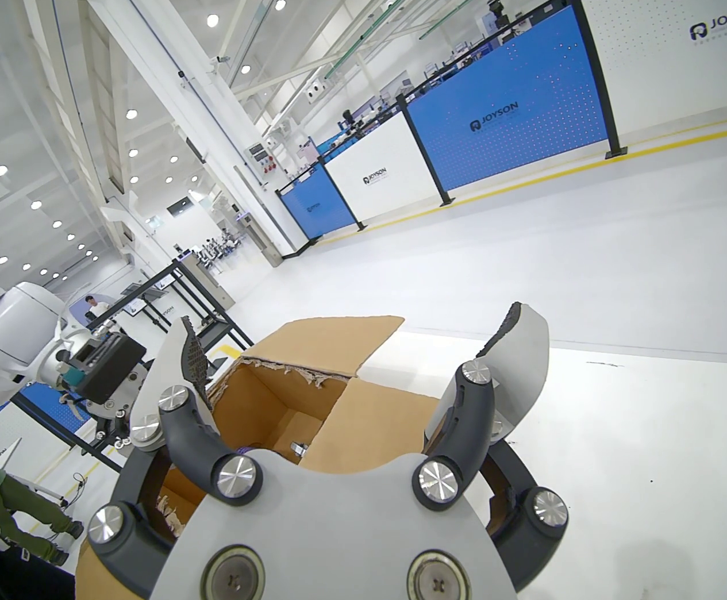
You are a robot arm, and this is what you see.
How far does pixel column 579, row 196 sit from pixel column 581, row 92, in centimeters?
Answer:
76.9 centimeters
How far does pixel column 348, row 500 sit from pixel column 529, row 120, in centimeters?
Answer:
278.9 centimeters
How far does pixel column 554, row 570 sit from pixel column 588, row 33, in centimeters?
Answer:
264.5 centimeters
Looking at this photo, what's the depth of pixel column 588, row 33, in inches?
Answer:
61.0 inches
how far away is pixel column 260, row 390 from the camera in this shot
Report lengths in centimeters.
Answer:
51.9 centimeters
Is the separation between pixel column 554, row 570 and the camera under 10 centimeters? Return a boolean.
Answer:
false
